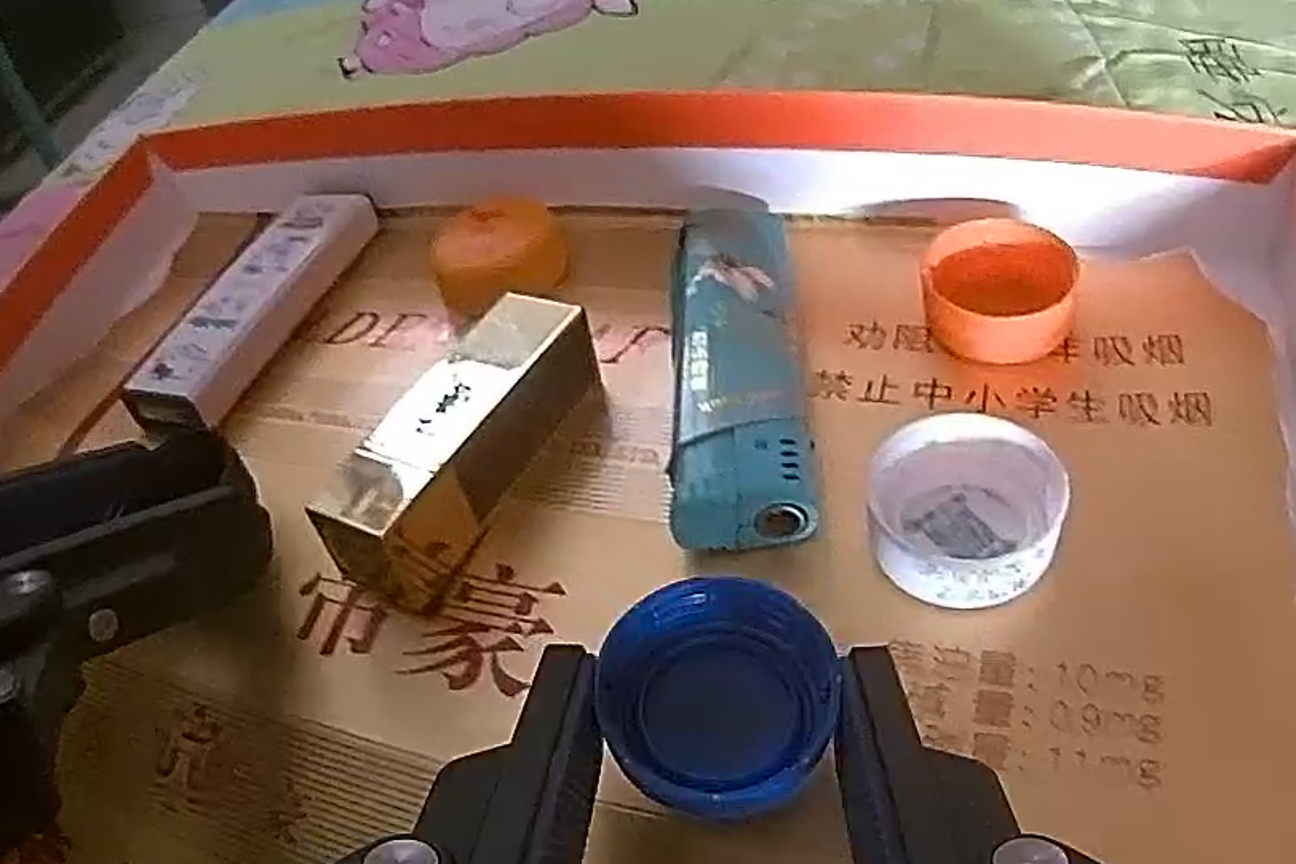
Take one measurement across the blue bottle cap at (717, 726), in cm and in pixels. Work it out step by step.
Physical size ≈ 3.0 cm
Opposite edges: (713, 821), (724, 575)
Size in the image = √((724 − 713)² + (821 − 575)²) = 246 px
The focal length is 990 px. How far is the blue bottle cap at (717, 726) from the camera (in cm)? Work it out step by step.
Depth = focal length × physical size ÷ size in the image = 990 × 3.0 ÷ 246 = 12.1 cm
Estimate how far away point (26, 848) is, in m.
0.133
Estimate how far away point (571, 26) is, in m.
0.308
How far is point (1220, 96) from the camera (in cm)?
23.6
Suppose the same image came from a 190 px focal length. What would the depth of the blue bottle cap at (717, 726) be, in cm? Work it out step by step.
Depth = focal length × physical size ÷ size in the image = 190 × 3.0 ÷ 246 = 2.3 cm
